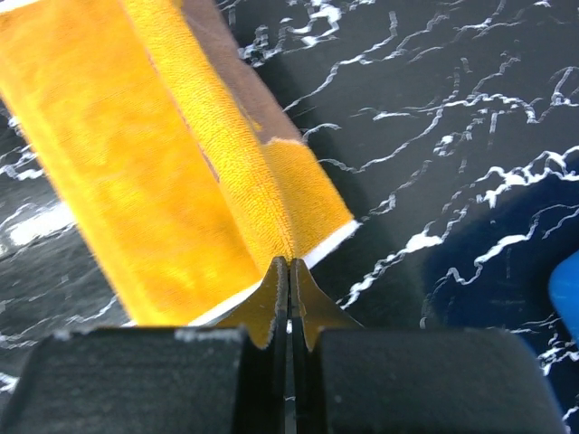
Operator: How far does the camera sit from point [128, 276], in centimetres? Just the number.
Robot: 22.4
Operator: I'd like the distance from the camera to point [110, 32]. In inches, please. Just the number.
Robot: 9.4
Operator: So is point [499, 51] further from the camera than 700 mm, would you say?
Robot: No.
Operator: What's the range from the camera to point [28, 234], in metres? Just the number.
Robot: 0.226
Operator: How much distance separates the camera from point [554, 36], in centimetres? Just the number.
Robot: 30.4
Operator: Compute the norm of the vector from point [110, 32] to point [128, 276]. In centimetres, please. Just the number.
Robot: 16.6
